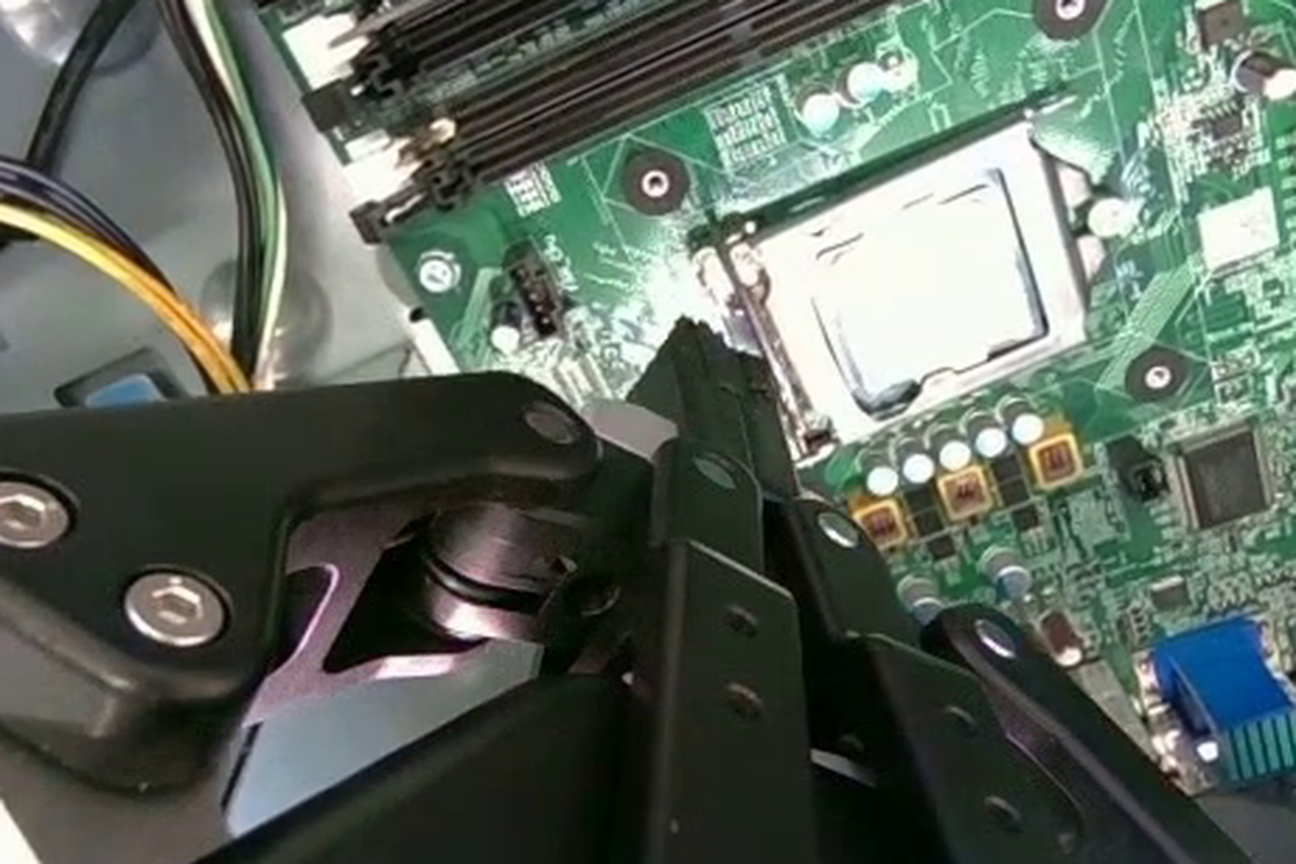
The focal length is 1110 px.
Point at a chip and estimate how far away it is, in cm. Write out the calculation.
Location: (1224, 472)
Endpoints: (1185, 489), (1264, 469)
Apparent size = sqrt((1264 - 1185)^2 + (489 - 469)^2) = 81 px
Actual size ≈ 1.6 cm
Distance = focal length * actual size / apparent size = 1110 * 1.6 / 81 = 21.9 cm
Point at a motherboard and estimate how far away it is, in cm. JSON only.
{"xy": [1044, 124], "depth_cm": 19.3}
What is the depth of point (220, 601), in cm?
7.6
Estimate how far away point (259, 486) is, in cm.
8.7
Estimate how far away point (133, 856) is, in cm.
7.0
